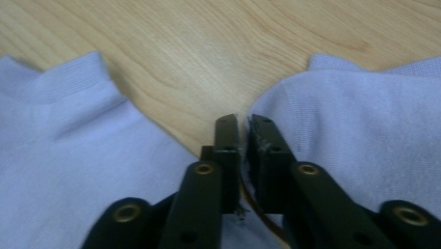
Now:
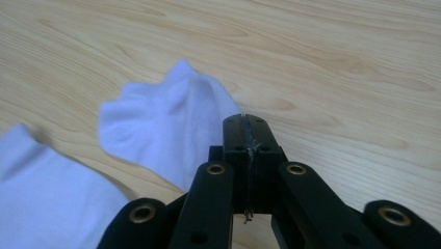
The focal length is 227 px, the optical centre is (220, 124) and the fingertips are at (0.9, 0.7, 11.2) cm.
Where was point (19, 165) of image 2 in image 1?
[85, 121]
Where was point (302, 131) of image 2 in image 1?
out of view
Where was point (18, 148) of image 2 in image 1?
[90, 96]
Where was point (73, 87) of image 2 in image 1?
[170, 14]
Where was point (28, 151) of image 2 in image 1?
[104, 104]
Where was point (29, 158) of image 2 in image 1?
[102, 114]
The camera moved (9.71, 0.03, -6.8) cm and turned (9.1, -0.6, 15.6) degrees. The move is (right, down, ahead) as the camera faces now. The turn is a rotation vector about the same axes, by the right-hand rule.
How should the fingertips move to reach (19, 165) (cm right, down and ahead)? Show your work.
Same point in image 1: (85, 121)
Lens distortion: small
With the camera's turn undone = (85, 121) rotated by (-9.1, 0.6, -15.6) degrees = (94, 194)
Shift in x = 94 - 19 = 75 px
Pixels from centre = 94 - 220 = -126 px
Depth = (focal length · move right - pixels from centre · move ahead) / shift = (227 · 9.71 - (-126) · (-6.8)) / 75 = (2204.17 - 856.8) / 75 = 1347.37 / 75 = 18.0 cm
Right of the camera ≈ -16.1 cm
Down from the camera ≈ 3.3 cm
Offset = (right, down, depth) - fingertips = (-16.1, 3.3, 18.0) - (0.9, 0.7, 11.2) = (-17.0, 2.6, 6.8) cm
Between the fingers? no
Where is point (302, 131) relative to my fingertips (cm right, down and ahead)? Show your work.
Same point in image 1: out of view, so can't triangulate
Estimated depth ≈ 17.5 cm
Right of the camera = (x - centre x) · depth / focal length = (302 - 220) · 17.5 / 227 = 6.3 cm
Down from the camera = (y - centre y) · depth / focal length = (131 - 124) · 17.5 / 227 = 0.5 cm
Offset = (right, down, depth) - fingertips = (6.3, 0.5, 17.5) - (0.9, 0.7, 11.2) = (5.4, -0.2, 6.3) cm
Between the fingers? no
